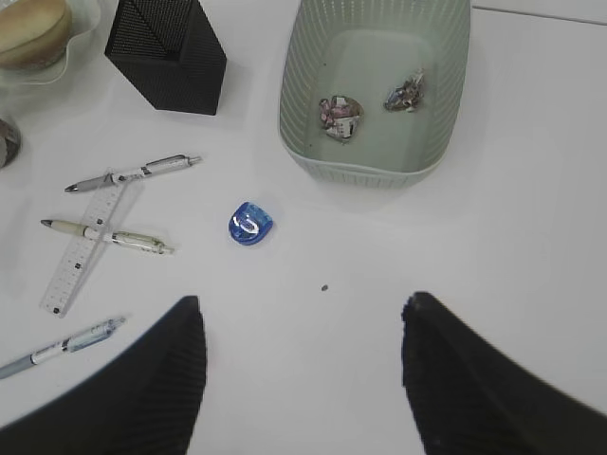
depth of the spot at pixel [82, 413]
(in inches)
2.7 inches

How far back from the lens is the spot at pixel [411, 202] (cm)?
46.8 centimetres

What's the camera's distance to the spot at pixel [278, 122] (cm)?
40.4 centimetres

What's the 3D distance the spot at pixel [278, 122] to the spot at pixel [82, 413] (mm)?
351 millimetres

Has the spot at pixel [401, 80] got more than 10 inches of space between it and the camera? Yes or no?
Yes

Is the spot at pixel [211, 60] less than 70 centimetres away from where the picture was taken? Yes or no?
Yes

